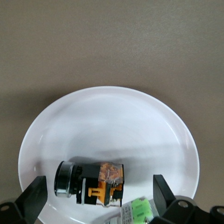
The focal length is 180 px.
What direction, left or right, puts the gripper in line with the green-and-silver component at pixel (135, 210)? right
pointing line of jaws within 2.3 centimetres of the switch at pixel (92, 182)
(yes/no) yes
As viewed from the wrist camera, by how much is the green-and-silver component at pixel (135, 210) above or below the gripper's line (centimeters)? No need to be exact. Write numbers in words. five centimetres down
